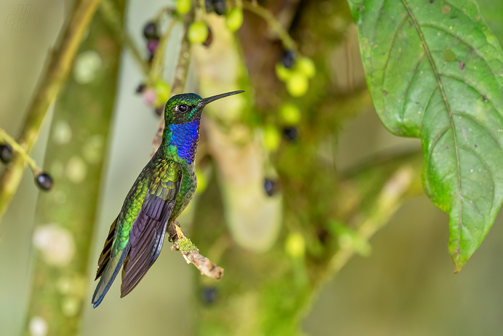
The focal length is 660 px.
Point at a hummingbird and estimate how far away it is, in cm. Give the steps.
Position in the image: (154, 199)
Opposite edges: (95, 307), (200, 97)
Apparent span = √((200 − 95)² + (307 − 97)²) = 235 px
Actual span ≈ 10.3 cm
Depth = focal length × actual span ÷ apparent span = 660 × 10.3 ÷ 235 = 28.9 cm
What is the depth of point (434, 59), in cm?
35.6
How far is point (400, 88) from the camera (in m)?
0.35
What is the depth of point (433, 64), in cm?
35.4
